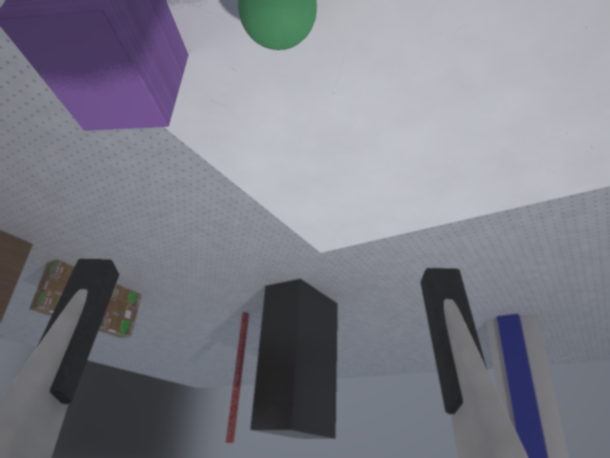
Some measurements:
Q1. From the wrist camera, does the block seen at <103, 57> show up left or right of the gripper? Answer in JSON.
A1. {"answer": "left"}

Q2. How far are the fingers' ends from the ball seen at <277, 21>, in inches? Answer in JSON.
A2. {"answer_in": 5.9}

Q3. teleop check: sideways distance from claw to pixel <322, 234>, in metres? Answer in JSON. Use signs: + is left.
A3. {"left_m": -0.026}

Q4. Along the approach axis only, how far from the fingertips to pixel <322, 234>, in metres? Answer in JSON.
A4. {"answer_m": 0.251}

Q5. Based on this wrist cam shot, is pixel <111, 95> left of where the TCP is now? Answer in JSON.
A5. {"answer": true}

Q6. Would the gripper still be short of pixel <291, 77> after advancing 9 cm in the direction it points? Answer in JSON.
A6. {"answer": true}

